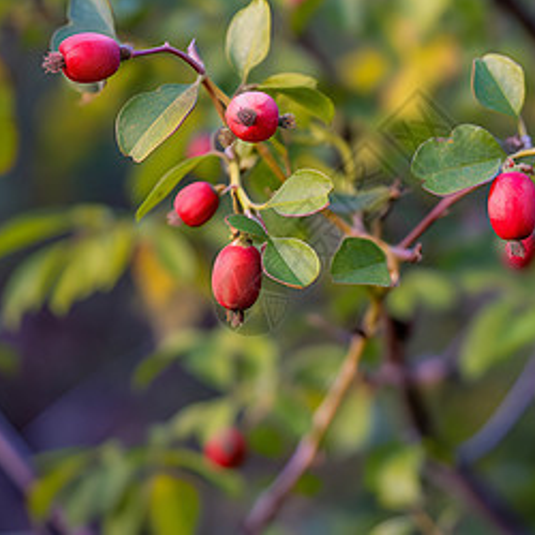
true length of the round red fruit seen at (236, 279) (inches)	0.7
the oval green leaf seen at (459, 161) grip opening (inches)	0.5
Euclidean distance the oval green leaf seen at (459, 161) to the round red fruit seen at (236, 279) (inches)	2.4
